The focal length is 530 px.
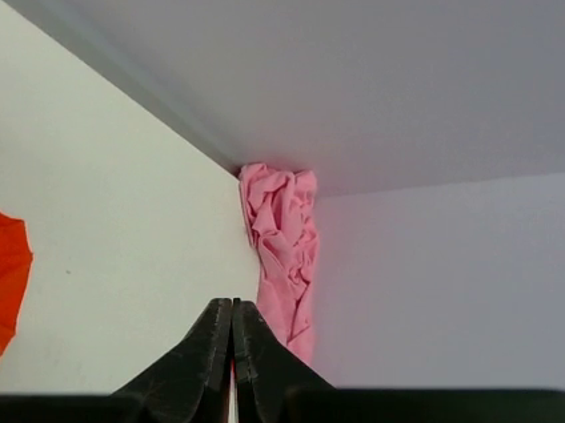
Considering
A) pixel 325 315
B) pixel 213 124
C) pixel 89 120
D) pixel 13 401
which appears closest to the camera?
pixel 13 401

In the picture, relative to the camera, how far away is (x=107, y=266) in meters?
0.415

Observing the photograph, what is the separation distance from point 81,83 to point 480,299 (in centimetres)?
45.1

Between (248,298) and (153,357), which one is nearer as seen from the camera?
(153,357)

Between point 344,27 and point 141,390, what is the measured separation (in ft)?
1.171

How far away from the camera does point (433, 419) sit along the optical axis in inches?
1.29

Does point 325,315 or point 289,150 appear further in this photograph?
point 325,315

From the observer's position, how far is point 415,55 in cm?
41.3

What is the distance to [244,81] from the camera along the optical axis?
1.538 ft

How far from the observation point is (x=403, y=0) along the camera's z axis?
35.9 cm

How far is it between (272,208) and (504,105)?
259mm

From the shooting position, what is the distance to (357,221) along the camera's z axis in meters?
0.677

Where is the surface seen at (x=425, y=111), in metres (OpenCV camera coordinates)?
(0.126, -0.089, 0.486)

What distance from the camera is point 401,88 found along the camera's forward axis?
455mm

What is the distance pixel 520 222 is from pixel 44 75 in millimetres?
492

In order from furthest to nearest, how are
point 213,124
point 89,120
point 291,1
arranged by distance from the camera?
point 213,124 → point 89,120 → point 291,1

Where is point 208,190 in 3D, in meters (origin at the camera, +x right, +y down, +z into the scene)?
(-0.078, -0.021, 0.551)

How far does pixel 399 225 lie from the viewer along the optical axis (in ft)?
2.134

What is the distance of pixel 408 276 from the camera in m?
0.622

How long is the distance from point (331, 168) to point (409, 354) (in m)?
0.228

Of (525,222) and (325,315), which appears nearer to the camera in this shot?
(525,222)

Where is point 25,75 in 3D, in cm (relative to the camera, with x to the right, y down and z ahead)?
(-18.4, -9.8, 36.3)

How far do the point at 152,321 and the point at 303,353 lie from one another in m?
0.223
